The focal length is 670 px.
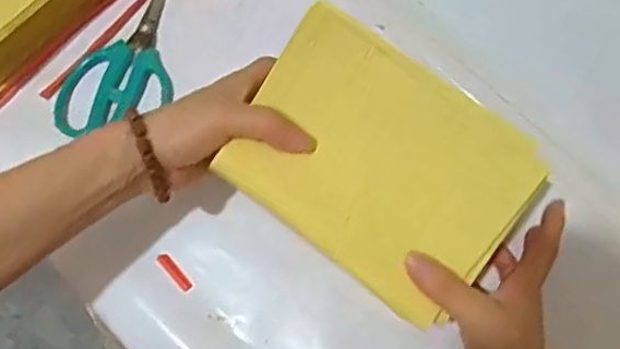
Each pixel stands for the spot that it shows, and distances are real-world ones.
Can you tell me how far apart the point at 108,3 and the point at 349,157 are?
266mm

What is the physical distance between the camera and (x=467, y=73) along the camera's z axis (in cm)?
53.5

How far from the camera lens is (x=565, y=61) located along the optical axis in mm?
545

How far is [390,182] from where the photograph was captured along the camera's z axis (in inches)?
15.81

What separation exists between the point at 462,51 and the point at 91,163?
0.311 m

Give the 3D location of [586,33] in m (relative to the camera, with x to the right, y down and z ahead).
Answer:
(0.226, -0.116, 0.546)

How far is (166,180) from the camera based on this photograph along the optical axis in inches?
15.51

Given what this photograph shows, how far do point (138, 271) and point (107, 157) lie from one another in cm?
12.7

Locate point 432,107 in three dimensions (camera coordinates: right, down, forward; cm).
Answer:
(7.2, -3.9, 39.0)

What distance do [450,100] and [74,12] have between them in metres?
0.311

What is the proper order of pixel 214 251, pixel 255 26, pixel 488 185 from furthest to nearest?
pixel 255 26
pixel 214 251
pixel 488 185

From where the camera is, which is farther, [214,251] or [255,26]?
[255,26]

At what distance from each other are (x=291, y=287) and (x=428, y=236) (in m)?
0.122

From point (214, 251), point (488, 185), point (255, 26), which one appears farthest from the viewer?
point (255, 26)

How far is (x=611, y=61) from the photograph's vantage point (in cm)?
53.9

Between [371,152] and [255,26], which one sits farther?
[255,26]

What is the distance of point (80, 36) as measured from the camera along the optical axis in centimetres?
53.3

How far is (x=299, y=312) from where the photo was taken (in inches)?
18.72

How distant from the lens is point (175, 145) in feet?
1.258

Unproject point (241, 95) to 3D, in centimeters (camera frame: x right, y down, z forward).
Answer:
(-4.2, -4.8, 40.4)

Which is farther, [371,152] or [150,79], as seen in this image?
[150,79]

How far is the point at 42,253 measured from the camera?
1.200 ft

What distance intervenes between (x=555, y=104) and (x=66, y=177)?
380mm
